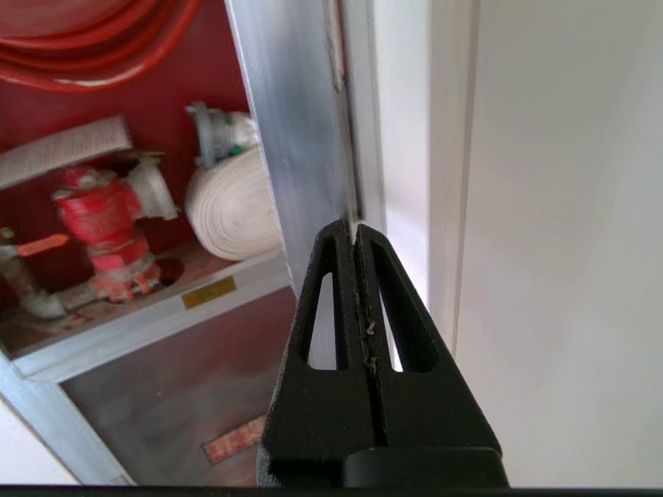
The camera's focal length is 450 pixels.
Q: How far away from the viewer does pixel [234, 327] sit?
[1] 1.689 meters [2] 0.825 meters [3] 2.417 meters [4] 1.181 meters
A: 2
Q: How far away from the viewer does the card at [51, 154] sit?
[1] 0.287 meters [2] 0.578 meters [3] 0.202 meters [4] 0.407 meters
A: 2
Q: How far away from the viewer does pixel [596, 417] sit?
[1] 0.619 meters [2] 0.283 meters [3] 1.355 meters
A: 1
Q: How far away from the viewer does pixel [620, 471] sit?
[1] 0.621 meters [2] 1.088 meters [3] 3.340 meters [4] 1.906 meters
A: 1
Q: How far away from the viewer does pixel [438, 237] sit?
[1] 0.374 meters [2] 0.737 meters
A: 2
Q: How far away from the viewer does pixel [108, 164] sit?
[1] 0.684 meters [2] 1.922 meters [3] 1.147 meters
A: 1
